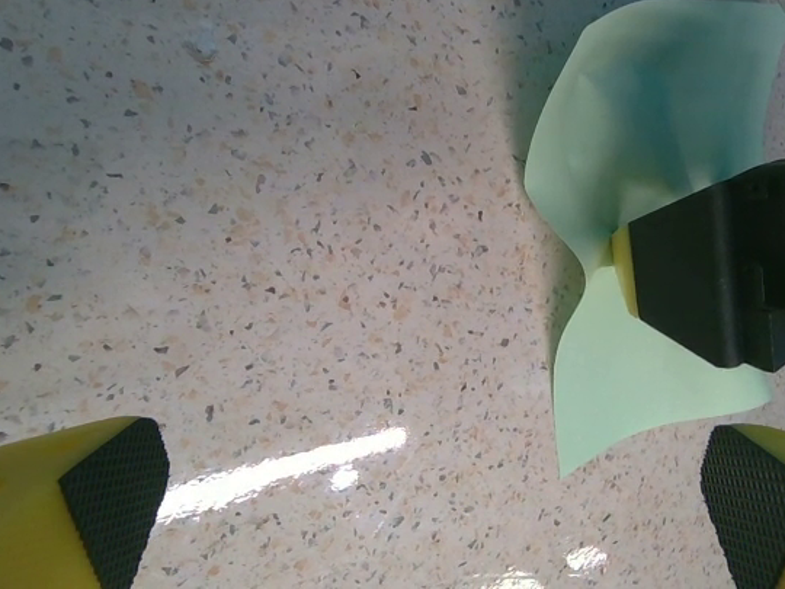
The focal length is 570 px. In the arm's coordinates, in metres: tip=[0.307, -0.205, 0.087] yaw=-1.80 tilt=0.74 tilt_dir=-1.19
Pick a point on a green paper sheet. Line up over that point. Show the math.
Green paper sheet: pixel (653, 115)
Where the gripper would land: (266, 345)
Offset right in the image ≈ 0.170 m
Offset up in the image ≈ 0.076 m
Image right, in the arm's axes = (cos(yaw), sin(yaw)) = (cos(-1.80), sin(-1.80)) = (-0.227, -0.974)
Image up, in the arm's axes = (-sin(yaw), cos(yaw)) = (0.974, -0.227)
Move = offset right × image right + offset up × image up = 0.170 × (-0.227, -0.974) + 0.076 × (0.974, -0.227) = (0.035, -0.183) m
New position = tip + move = (0.307, -0.205) + (0.035, -0.183) = (0.342, -0.388) m
Distance to move = √(0.035² + (-0.183)²) = 0.186 m
Lined up already (within 0.02 m)? 0.186 ≥ 0.02, so no
